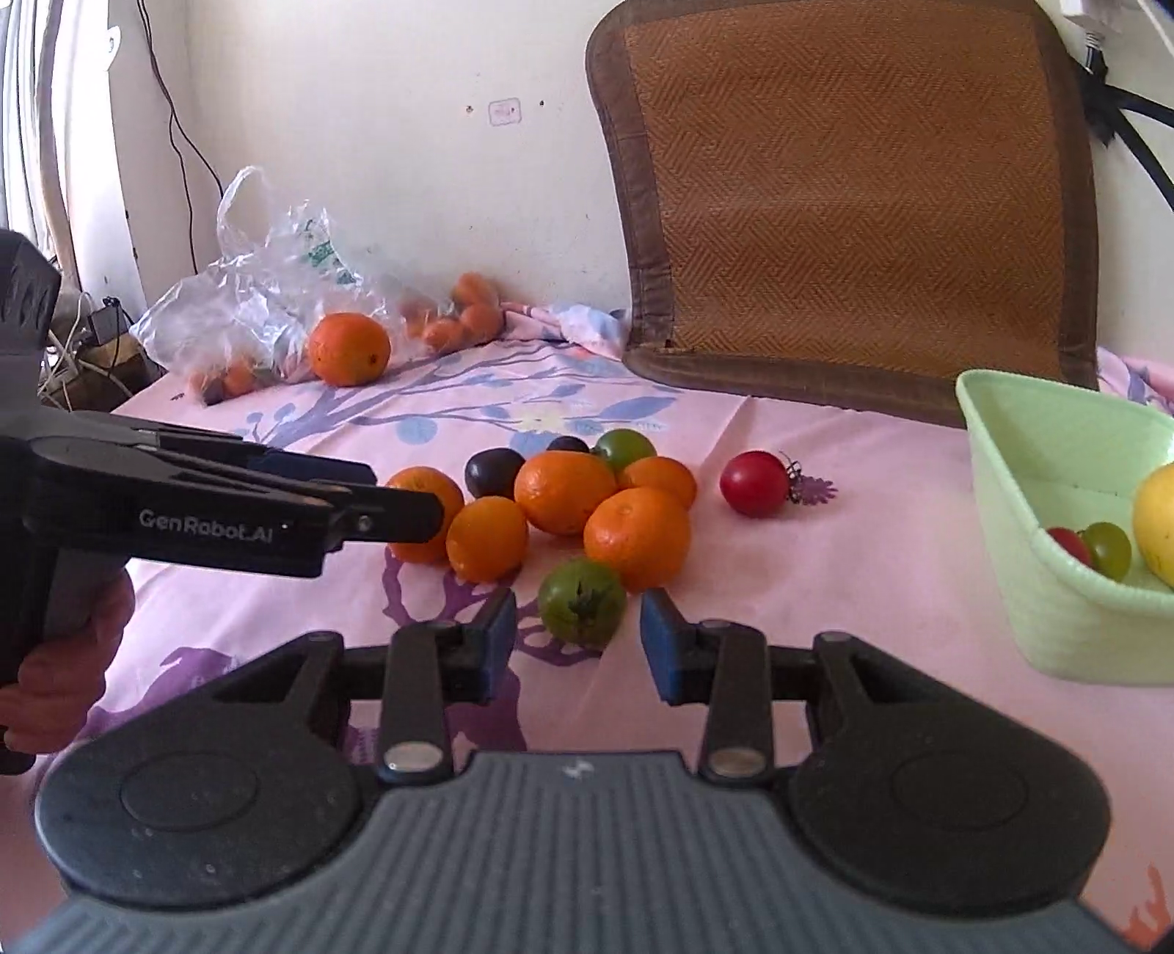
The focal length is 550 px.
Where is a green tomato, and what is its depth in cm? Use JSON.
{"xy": [582, 602], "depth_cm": 16.3}
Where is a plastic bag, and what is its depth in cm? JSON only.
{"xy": [257, 295], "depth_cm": 46.0}
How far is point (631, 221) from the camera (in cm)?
41.4
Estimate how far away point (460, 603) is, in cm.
19.7
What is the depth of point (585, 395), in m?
0.356
